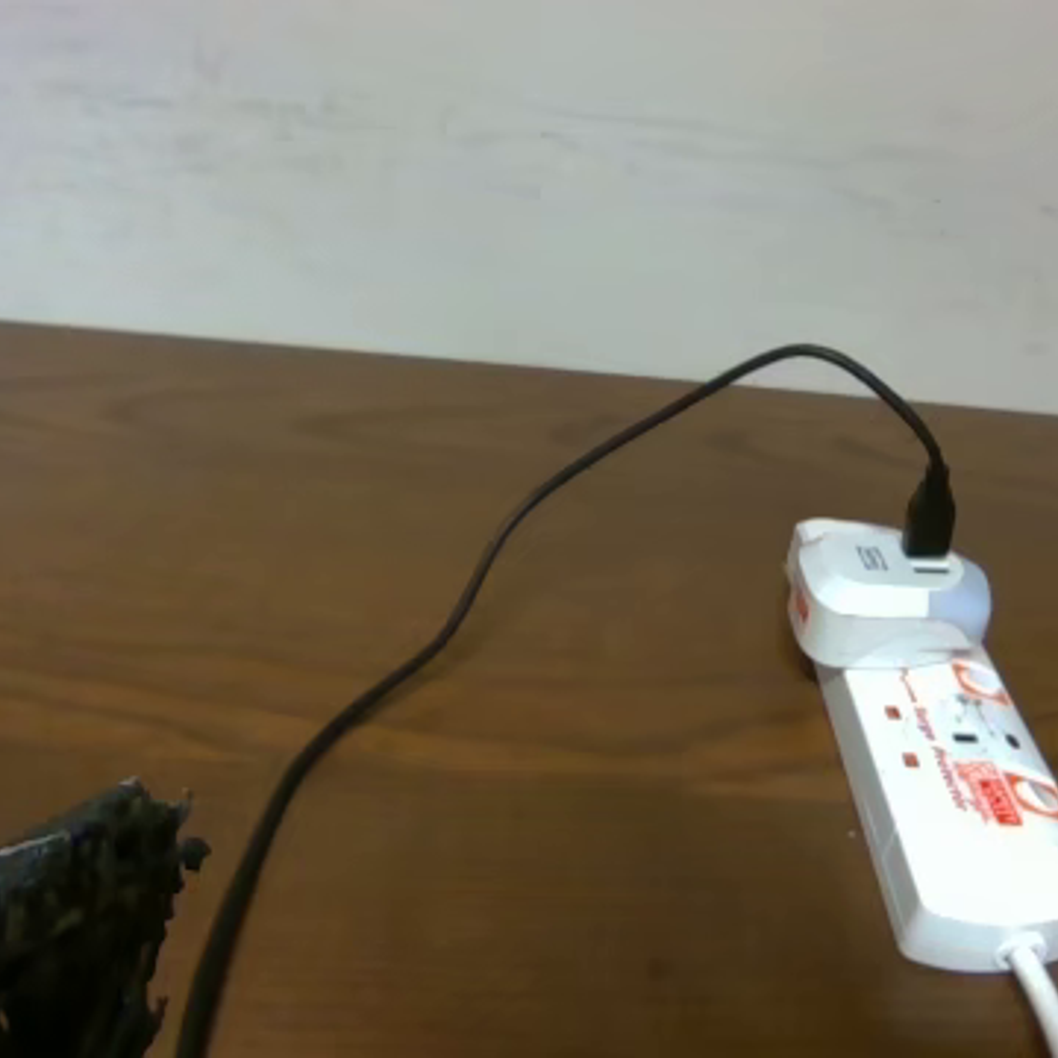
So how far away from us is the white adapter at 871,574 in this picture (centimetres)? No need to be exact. 35 cm
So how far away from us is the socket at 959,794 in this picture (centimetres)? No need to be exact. 30 cm
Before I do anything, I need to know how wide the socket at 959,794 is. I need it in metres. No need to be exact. 0.07 m
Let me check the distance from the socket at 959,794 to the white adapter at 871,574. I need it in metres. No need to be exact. 0.08 m
